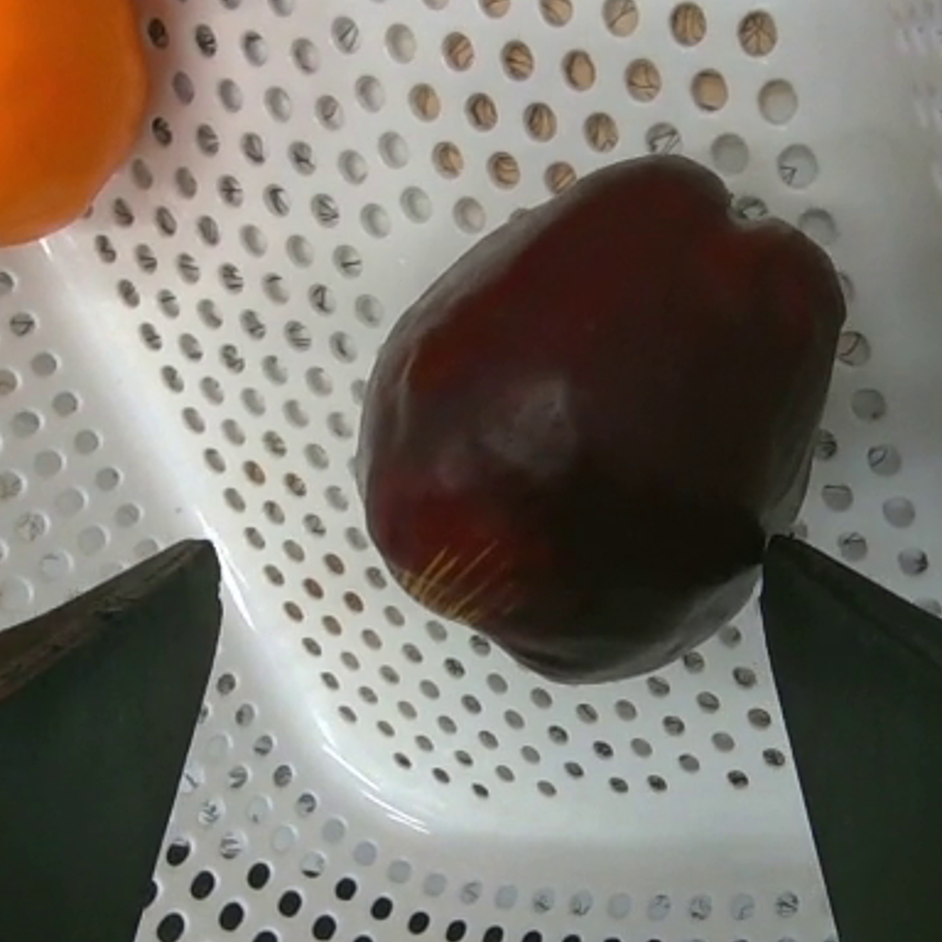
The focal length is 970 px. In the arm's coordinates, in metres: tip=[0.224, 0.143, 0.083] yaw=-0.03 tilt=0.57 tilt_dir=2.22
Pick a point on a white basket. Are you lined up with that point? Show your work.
White basket: at (408, 35)
Going straight down, the gripper lands at: (489, 564)
Gap right in the picture ≈ -0.045 m
Gap up in the picture ≈ 0.072 m
Picture right, in the arm's axes = (cos(yaw), sin(yaw)) = (cos(-0.03), sin(-0.03)) = (1.000, -0.030)
Picture up, in the arm's axes = (-sin(yaw), cos(yaw)) = (0.030, 1.000)
Move = gap right × picture right + gap up × picture up = -0.045 × (1.000, -0.030) + 0.072 × (0.030, 1.000) = (-0.043, 0.073) m
Target = tip + move = (0.224, 0.143) + (-0.043, 0.073) = (0.181, 0.216) m
Length of the move = √((-0.043)² + 0.073²) = 0.085 m
Lined up (within 0.02 m)? 0.085 ≥ 0.02, so no
